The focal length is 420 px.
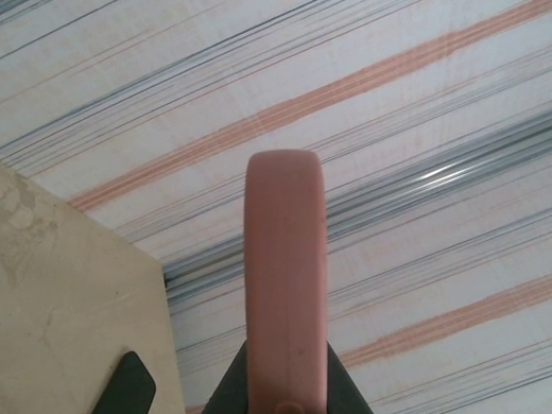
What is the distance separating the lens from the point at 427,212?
77.1 cm

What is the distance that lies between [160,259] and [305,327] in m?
0.76

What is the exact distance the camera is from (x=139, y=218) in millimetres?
661

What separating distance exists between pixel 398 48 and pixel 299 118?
15.4 cm

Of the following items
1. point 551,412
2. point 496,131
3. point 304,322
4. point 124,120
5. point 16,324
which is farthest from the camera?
point 496,131

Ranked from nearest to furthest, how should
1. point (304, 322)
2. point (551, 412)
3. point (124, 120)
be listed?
point (304, 322) → point (124, 120) → point (551, 412)

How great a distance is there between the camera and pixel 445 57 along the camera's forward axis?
555 mm

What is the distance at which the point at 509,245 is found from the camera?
708 mm

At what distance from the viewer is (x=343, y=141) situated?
0.65m

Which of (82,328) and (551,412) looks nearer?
(82,328)

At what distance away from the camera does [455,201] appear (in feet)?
2.52

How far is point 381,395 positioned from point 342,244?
269 mm

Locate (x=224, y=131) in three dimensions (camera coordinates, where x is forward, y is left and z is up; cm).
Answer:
(55.5, 6.9, 10.1)

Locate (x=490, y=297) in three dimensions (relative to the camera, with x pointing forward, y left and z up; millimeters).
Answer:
(678, -357, -151)

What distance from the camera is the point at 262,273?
0.215ft

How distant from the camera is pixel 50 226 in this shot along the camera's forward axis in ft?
1.72

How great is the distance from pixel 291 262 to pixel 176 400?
0.67 metres

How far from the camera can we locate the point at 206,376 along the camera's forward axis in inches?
29.25

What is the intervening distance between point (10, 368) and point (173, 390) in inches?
12.37

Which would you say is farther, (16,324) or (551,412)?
(551,412)

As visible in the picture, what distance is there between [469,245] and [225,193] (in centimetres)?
43.6

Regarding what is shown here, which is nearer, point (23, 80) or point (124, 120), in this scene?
point (23, 80)

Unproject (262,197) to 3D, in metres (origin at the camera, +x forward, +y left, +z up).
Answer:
(0.068, 0.002, 0.001)
